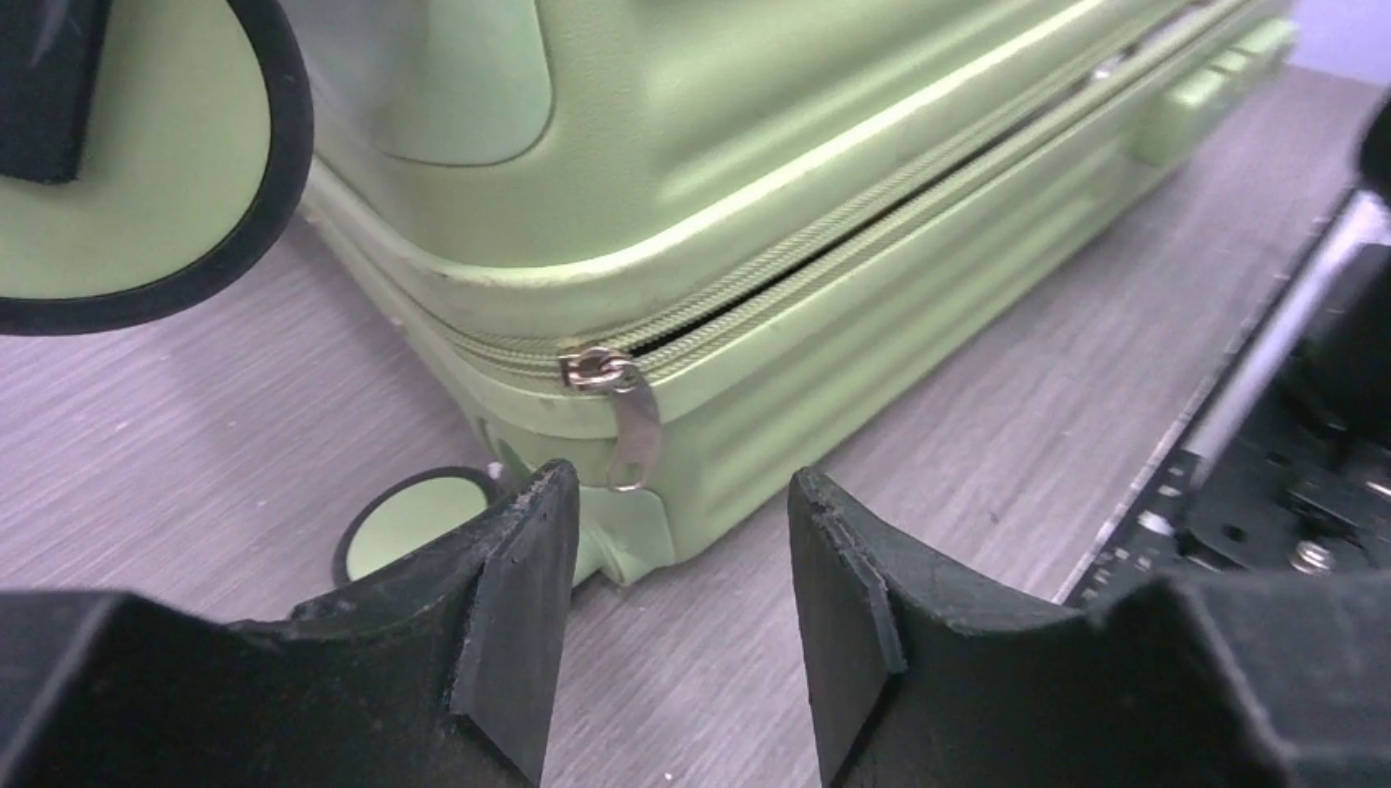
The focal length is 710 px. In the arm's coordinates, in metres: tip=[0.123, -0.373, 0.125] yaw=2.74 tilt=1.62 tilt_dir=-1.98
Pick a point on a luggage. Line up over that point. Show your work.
Luggage: at (683, 212)
Going straight down, the gripper lands at: (708, 682)
Gap right in the image ≈ 0.002 m
Gap up in the image ≈ 0.038 m
Image right, in the arm's axes = (cos(yaw), sin(yaw)) = (cos(2.74), sin(2.74)) = (-0.920, 0.391)
Image up, in the arm's axes = (-sin(yaw), cos(yaw)) = (-0.391, -0.920)
Move = gap right · image right + gap up · image up = 0.002 · (-0.920, 0.391) + 0.038 · (-0.391, -0.920) = (-0.017, -0.034) m
New position = tip + move = (0.123, -0.373) + (-0.017, -0.034) = (0.106, -0.407) m
Distance to move = √((-0.017)² + (-0.034)²) = 0.038 m
Lined up already (within 0.02 m)? 0.038 ≥ 0.02, so no
